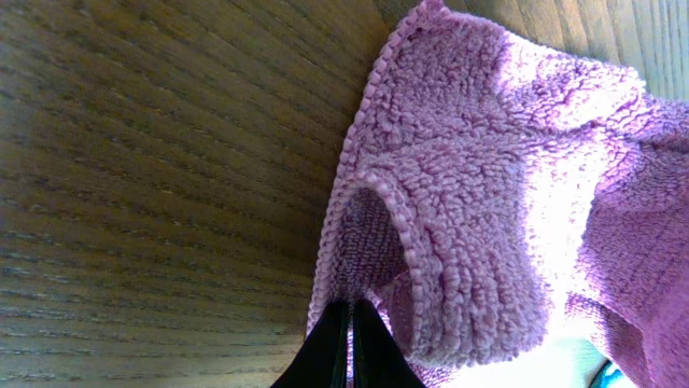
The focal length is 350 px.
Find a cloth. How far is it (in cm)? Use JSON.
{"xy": [486, 162], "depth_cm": 9.5}
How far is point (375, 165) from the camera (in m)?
0.08
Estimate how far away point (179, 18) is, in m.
0.05
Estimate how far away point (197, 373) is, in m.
0.08
